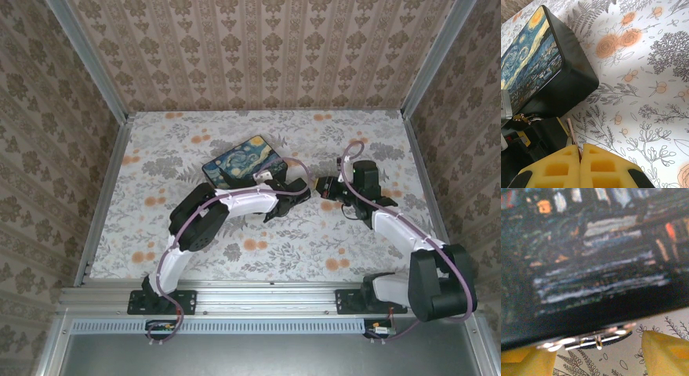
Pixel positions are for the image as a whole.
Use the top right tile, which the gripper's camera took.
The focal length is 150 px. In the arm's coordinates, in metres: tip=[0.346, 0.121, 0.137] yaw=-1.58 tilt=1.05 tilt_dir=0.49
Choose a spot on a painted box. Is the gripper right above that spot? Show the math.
Painted box: at (529, 66)
Going straight down, the gripper lands at: (646, 155)
Error right in the picture ≈ -0.126 m
Error up in the picture ≈ 0.137 m
Picture right, in the arm's axes = (cos(yaw), sin(yaw)) = (cos(-1.58), sin(-1.58)) = (-0.009, -1.000)
Picture up, in the arm's axes = (-sin(yaw), cos(yaw)) = (1.000, -0.009)
Move = error right × picture right + error up × picture up = -0.126 × (-0.009, -1.000) + 0.137 × (1.000, -0.009) = (0.138, 0.125) m
Goal = tip + move = (0.346, 0.121) + (0.138, 0.125) = (0.484, 0.246) m
Length of the move = √(0.138² + 0.125²) = 0.186 m
Lined up (within 0.02 m)? 0.186 ≥ 0.02, so no
